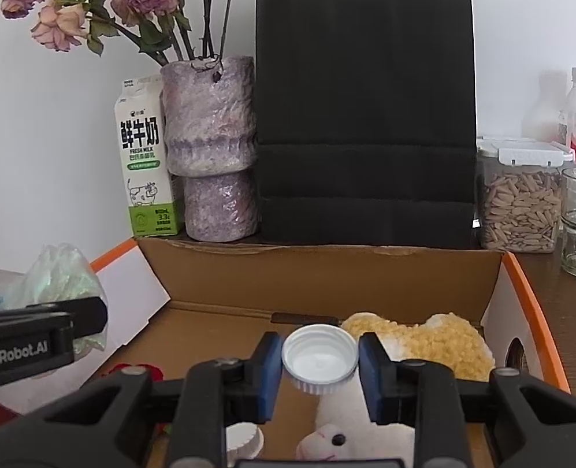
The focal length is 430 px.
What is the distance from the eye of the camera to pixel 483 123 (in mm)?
518

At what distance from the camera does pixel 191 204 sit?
1.881 feet

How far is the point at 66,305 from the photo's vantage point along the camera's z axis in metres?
0.15

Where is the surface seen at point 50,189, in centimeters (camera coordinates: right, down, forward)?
(-49.6, -9.3, 79.6)

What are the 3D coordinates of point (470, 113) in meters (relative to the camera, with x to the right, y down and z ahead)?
(0.190, -0.128, 0.410)

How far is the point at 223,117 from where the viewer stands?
512mm

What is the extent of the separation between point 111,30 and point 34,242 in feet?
1.95

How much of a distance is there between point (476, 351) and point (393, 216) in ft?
0.90

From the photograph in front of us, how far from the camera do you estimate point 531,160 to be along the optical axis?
40.8 centimetres

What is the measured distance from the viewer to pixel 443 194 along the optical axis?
45.4cm

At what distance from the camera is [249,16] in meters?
0.56

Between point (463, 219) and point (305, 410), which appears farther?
point (463, 219)

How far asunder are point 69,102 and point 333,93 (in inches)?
21.05

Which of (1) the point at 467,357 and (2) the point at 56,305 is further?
(1) the point at 467,357

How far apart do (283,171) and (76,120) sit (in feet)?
1.53

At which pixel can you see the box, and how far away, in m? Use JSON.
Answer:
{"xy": [331, 268], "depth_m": 0.342}

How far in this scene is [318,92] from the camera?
472 millimetres

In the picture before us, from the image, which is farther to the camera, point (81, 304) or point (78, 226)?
point (78, 226)
